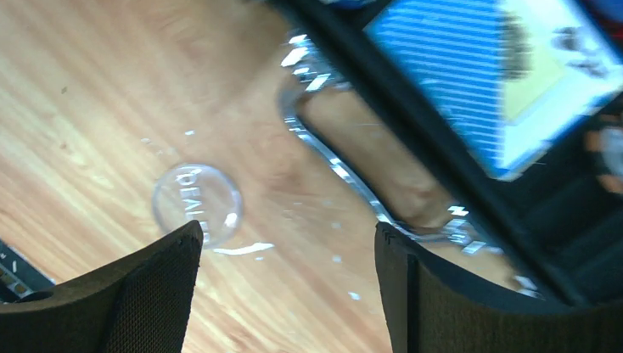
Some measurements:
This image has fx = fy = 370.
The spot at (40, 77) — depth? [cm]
~19 centimetres
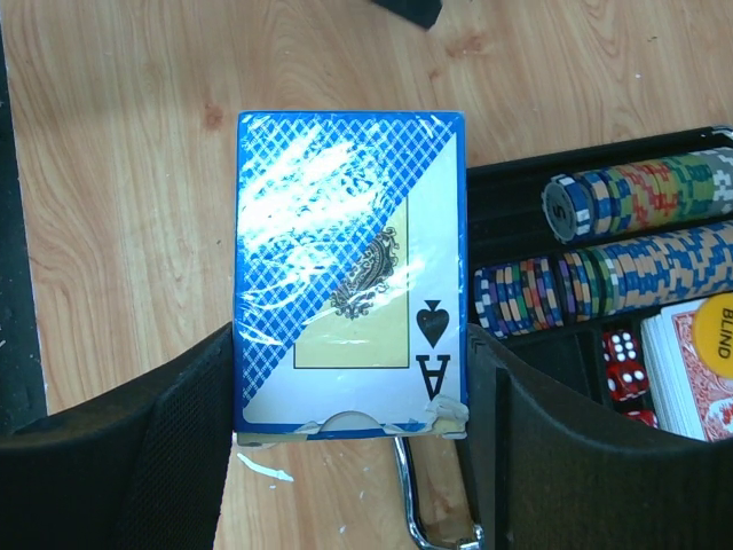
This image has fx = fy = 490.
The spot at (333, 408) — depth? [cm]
~13 centimetres
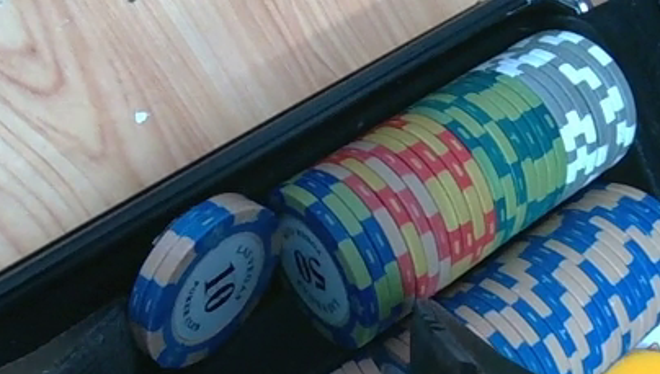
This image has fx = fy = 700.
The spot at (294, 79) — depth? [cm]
~19 centimetres
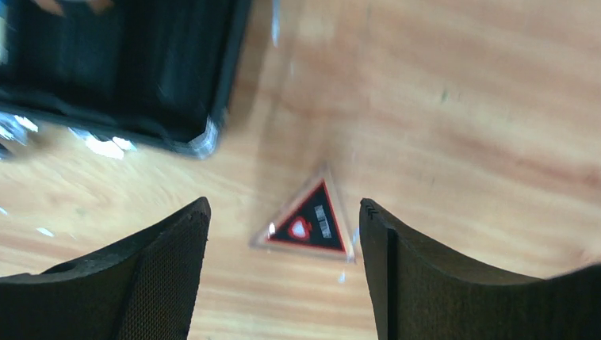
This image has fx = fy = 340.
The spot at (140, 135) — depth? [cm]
~16 centimetres
